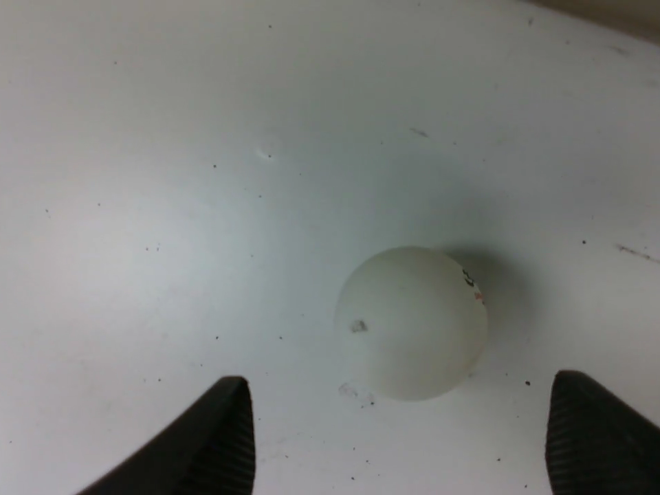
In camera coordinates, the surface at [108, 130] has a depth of 21.2 cm.
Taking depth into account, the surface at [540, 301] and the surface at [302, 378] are 7.6 cm apart.
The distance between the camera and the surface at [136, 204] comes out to 20.9 cm.
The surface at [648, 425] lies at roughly 8.9 cm from the camera.
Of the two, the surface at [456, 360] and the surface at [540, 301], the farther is the surface at [540, 301].
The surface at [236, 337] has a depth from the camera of 20.0 cm.
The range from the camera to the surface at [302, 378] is 19.5 cm.
